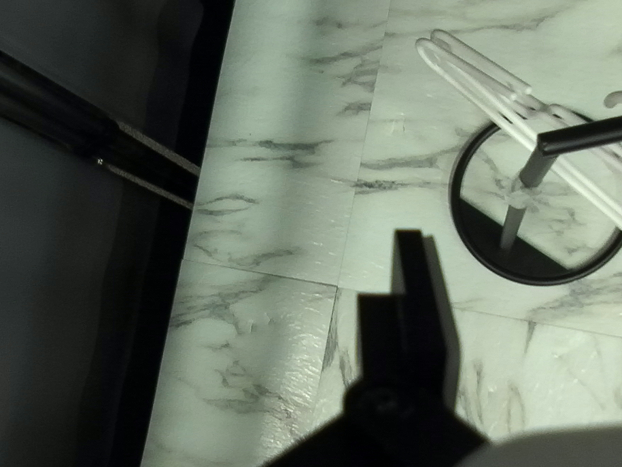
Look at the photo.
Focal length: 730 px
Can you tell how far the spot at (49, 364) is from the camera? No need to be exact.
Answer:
29in
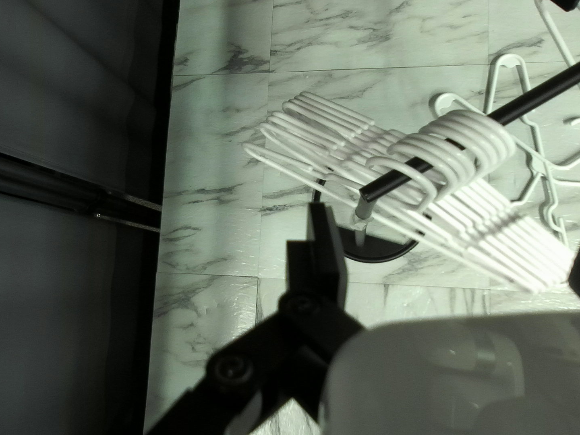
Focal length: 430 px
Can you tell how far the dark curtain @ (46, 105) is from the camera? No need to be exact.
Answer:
22in
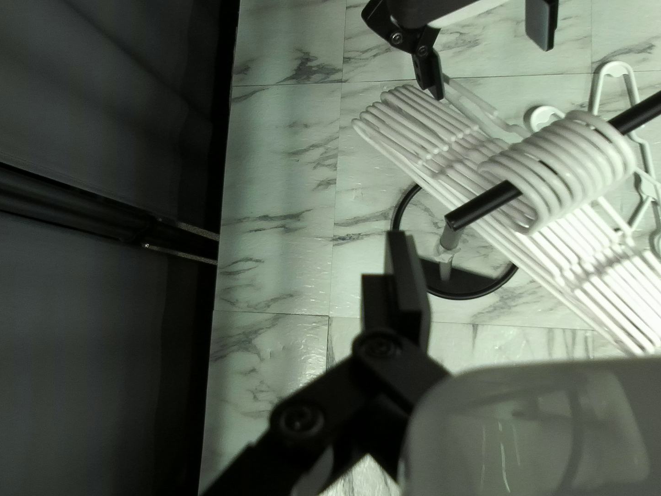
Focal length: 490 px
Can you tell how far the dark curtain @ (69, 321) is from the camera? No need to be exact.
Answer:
23in
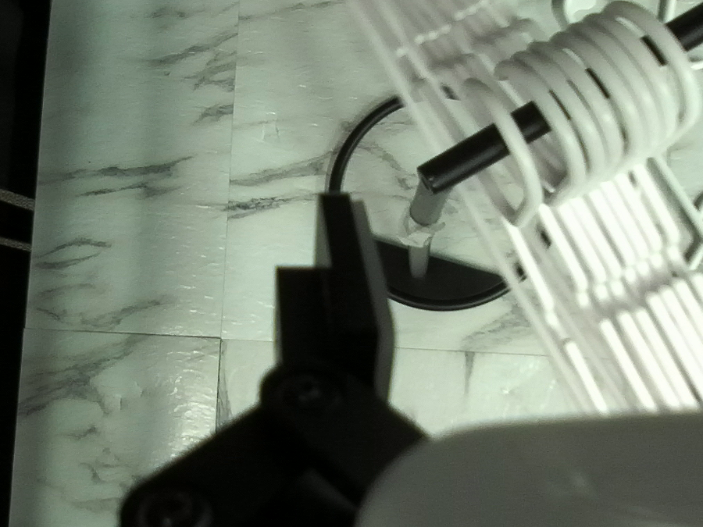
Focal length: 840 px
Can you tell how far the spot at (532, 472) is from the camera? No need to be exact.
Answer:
3in
